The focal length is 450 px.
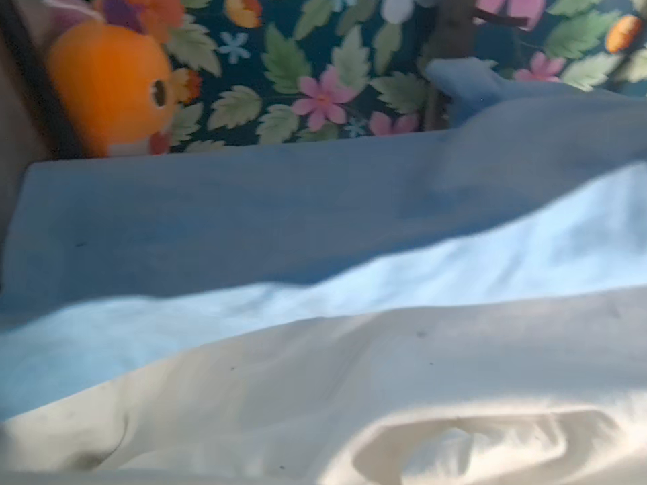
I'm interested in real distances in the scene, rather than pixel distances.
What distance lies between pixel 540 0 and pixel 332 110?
23.9cm

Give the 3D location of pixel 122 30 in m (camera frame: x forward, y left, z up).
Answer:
(0.380, 0.164, 0.161)

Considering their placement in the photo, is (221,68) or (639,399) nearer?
(639,399)

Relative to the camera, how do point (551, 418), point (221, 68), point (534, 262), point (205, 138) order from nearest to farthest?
point (534, 262) → point (551, 418) → point (221, 68) → point (205, 138)

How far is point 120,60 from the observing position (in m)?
0.367

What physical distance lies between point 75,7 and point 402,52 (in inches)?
12.83

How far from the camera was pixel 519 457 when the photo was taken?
0.850 feet

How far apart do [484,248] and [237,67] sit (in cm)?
42.3

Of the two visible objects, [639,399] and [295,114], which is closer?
[639,399]

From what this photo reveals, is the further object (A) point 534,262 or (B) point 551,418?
(B) point 551,418

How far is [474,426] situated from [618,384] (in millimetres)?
98

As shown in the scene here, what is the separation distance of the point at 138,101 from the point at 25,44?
0.258 ft

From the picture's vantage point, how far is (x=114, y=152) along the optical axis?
38.1 centimetres

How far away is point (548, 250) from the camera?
0.149 meters

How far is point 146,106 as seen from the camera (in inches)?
14.86

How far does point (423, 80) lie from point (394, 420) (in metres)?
0.380

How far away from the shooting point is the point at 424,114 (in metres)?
0.554

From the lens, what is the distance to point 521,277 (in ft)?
0.487

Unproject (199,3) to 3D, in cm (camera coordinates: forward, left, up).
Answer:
(45.3, 12.1, 21.7)

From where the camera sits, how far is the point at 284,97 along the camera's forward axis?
0.525 metres

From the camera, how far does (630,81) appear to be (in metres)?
0.544

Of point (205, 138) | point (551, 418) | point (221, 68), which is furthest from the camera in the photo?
point (205, 138)

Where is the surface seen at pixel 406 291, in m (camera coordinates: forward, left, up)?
(0.147, -0.027, -0.016)
